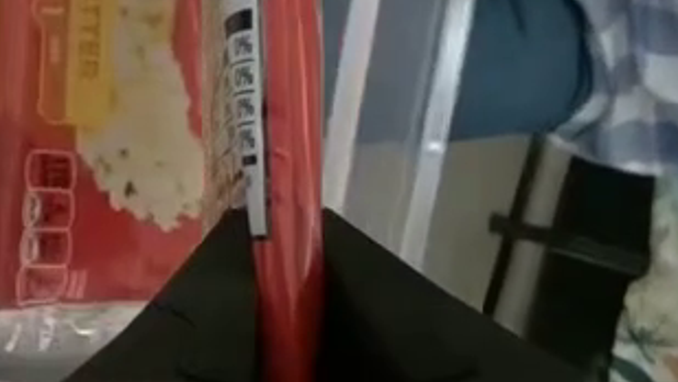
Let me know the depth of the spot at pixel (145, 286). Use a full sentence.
The distance between the lens and the spot at pixel (145, 286) is 19.4 cm.
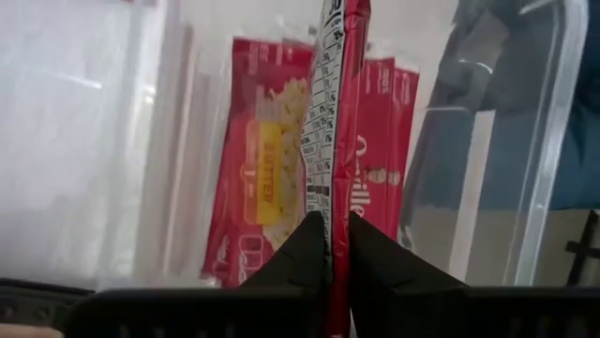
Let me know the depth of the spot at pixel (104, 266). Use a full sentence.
The distance between the lens and the spot at pixel (104, 266) is 24.2 cm.
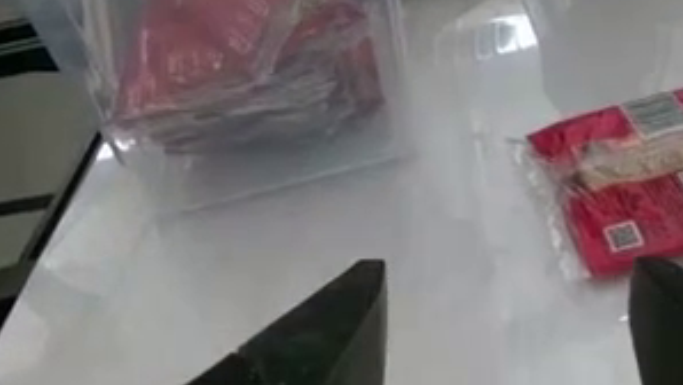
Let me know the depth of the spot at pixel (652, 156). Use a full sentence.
The distance between the lens and the spot at pixel (652, 156) is 31.2 cm.
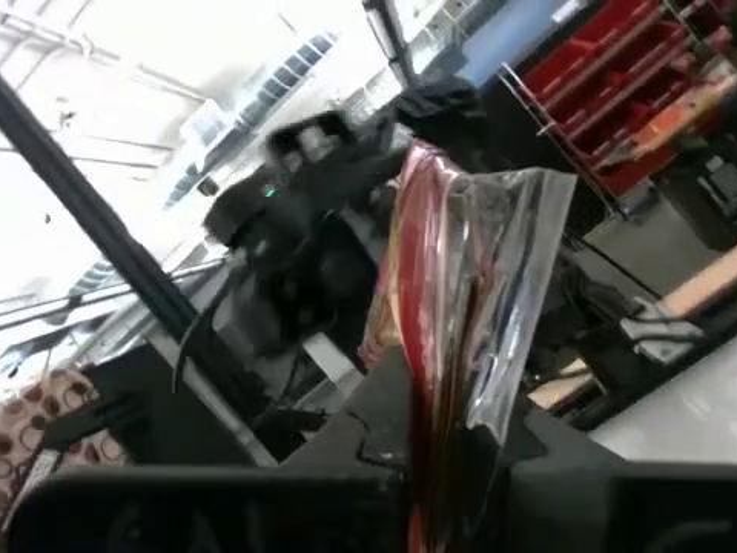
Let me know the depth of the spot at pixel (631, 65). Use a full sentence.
The distance between the lens and the spot at pixel (631, 65) is 355.1 cm.
